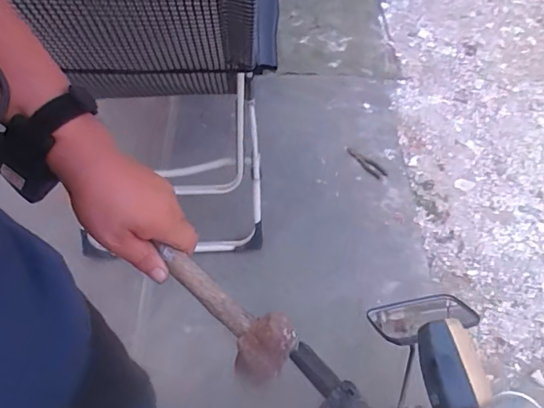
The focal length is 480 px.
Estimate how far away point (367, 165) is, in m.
1.596
